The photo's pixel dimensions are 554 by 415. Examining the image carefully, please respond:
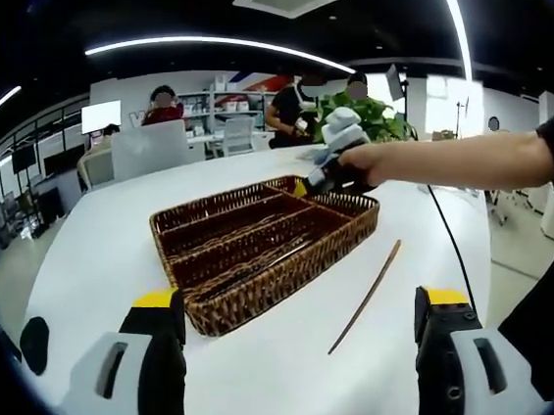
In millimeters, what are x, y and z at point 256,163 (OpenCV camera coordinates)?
(-92, -192, 902)

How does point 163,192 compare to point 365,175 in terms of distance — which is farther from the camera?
point 163,192

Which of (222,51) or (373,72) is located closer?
(222,51)

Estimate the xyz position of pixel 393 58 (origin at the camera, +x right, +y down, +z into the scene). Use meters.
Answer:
(2.487, -3.276, 3.099)

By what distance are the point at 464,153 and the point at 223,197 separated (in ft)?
1.418

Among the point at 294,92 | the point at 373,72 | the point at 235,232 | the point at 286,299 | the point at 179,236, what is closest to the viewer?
the point at 286,299

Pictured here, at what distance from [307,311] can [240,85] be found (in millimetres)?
4855

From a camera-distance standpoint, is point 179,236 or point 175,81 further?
point 175,81

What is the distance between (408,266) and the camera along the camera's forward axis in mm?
252

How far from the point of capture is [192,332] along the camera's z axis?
180 millimetres

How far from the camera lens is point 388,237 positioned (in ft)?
1.074

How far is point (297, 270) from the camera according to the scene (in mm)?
226

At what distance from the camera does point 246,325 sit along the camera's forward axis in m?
0.192

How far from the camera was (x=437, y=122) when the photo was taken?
3.330 m

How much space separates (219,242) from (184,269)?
0.104 m

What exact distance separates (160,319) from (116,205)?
0.661 meters

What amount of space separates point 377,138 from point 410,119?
15.309 feet

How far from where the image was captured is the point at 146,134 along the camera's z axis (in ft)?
2.901

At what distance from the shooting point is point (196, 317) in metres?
0.160

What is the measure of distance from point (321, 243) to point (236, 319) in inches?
5.16

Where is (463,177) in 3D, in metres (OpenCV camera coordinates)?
(0.262, -0.041, 0.202)

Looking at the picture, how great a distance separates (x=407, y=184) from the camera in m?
0.599

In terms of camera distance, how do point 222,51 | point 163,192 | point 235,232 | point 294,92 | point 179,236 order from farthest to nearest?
point 222,51 → point 294,92 → point 163,192 → point 235,232 → point 179,236
